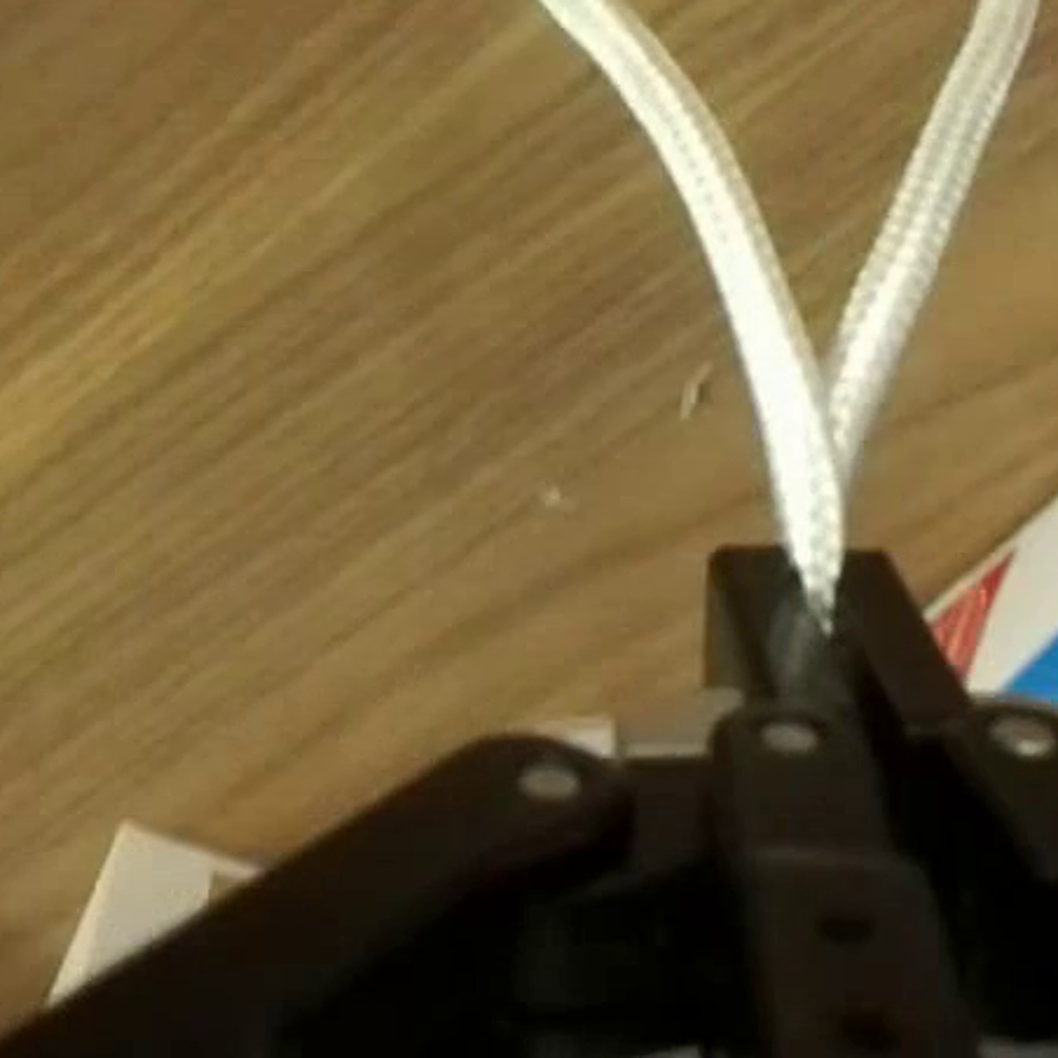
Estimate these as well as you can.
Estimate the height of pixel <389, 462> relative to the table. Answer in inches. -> It's 0.0 inches up.
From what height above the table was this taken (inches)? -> It's 12.2 inches up.
